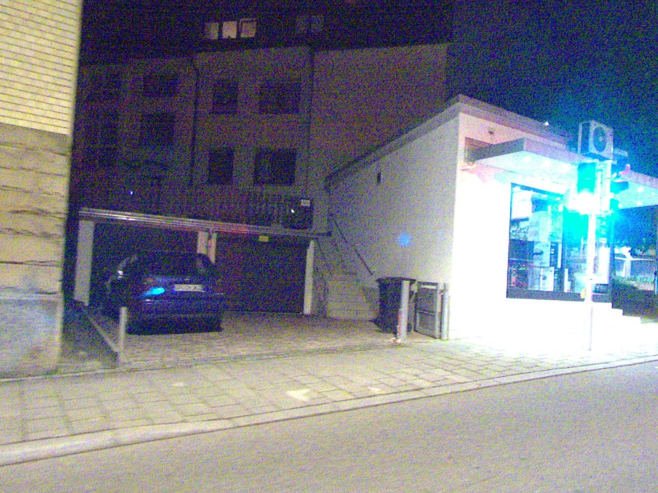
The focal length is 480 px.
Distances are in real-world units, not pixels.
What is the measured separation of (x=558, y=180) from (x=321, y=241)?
7.22 meters

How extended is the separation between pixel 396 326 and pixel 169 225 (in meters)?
6.85

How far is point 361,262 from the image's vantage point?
1317 centimetres

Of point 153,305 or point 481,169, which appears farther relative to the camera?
point 481,169

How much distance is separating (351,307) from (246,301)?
2.93m

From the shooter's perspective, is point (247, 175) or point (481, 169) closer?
point (481, 169)

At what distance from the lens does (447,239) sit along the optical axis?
8.96 metres

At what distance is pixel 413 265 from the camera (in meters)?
10.2

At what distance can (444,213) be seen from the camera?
361 inches

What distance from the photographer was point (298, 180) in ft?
59.4

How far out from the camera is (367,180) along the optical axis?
1313cm

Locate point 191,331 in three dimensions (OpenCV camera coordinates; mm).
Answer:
(-2337, 1381, 8003)

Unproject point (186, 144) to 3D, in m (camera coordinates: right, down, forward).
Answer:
(-5.64, -3.86, 18.78)

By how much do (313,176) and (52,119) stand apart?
12487mm

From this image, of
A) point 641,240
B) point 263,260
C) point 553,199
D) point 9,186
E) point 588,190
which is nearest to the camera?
point 9,186

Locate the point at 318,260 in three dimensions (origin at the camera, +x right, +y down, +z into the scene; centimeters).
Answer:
(-34, 41, 1460)

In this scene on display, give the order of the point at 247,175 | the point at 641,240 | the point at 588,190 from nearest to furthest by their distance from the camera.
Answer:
the point at 588,190, the point at 247,175, the point at 641,240

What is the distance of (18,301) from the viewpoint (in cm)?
507

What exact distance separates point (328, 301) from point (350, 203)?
338cm

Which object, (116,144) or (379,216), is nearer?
(379,216)

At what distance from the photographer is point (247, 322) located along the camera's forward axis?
942 cm

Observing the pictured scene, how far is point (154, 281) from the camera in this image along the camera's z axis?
7676 mm

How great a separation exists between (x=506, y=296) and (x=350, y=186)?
6001mm
